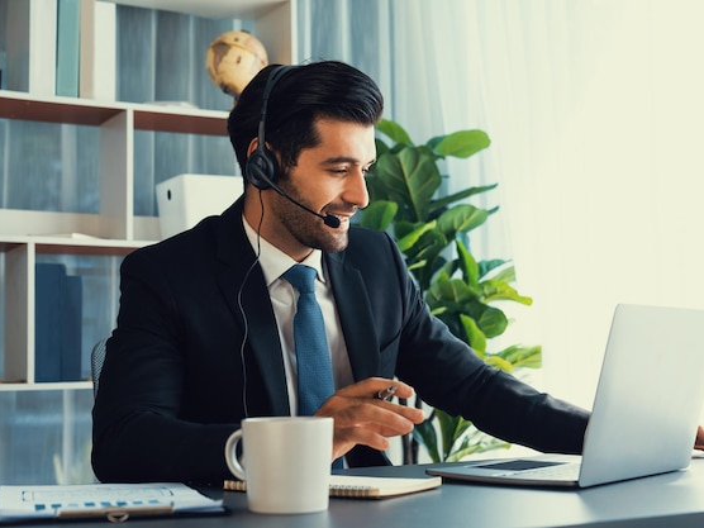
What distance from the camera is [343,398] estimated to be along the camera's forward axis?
1.20 meters

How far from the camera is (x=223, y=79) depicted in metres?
2.86

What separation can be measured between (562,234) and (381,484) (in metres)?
1.88

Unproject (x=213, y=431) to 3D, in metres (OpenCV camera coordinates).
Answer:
(-0.16, 0.20, 1.21)

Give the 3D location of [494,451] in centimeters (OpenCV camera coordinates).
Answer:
(47, 62, 338)

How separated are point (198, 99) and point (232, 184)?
0.60 metres

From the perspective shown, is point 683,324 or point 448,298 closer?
point 683,324

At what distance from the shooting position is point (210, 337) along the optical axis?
5.01 feet

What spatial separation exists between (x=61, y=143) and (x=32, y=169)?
0.39 feet

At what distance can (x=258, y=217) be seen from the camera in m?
1.73

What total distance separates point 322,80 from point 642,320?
78cm

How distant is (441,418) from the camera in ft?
9.80

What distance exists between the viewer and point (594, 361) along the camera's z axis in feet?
9.01

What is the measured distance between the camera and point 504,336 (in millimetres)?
3163

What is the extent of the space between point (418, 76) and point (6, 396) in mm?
1752

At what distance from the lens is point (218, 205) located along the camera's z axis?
283cm

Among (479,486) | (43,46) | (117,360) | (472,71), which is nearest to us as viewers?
(479,486)

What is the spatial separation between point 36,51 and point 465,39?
4.65 feet

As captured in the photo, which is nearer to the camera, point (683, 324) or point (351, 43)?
point (683, 324)

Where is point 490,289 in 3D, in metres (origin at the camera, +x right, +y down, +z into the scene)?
(0.40, 0.07, 2.94)

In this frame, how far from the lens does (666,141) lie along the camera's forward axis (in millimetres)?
2511

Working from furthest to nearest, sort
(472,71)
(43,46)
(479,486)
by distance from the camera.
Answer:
(472,71) > (43,46) > (479,486)

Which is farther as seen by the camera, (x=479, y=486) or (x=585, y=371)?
(x=585, y=371)
